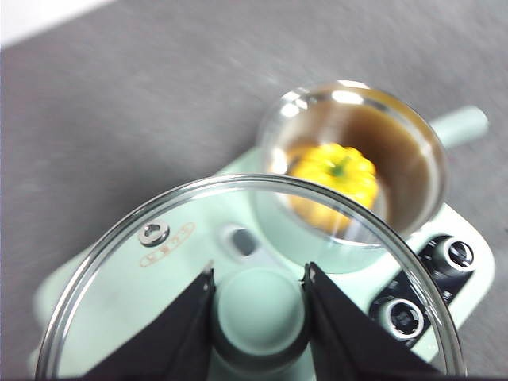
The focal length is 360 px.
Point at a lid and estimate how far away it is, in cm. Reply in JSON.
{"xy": [252, 269], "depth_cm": 11.0}
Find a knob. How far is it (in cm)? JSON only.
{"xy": [401, 317], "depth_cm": 30.3}
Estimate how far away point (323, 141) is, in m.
0.35
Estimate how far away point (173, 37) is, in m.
0.54
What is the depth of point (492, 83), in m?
0.55
